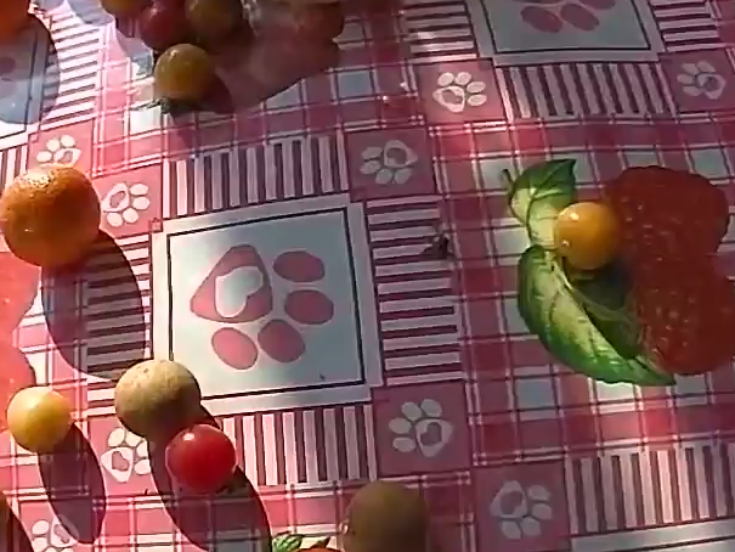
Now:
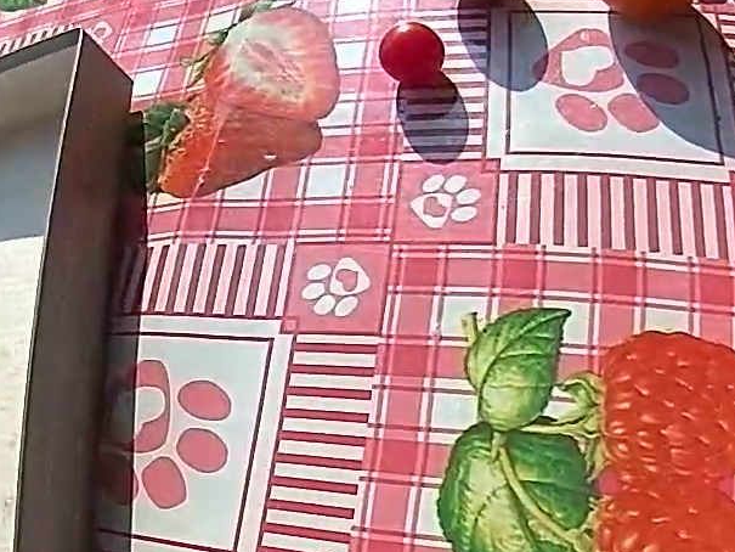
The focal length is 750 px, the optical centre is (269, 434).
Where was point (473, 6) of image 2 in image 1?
out of view
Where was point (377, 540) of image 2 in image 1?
out of view
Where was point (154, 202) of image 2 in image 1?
out of view
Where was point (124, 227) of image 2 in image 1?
out of view
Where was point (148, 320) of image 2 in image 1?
out of view
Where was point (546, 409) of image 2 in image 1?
out of view
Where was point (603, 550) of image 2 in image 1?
out of view
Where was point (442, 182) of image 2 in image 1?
out of view
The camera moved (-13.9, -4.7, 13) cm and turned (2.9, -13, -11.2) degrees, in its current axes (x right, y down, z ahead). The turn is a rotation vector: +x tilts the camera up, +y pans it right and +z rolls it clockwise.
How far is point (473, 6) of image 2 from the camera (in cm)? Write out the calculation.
Same point in image 1: out of view, so can't triangulate
Depth ≈ 21.7 cm
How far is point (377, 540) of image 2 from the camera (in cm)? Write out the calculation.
Same point in image 1: out of view, so can't triangulate
Depth ≈ 18.8 cm
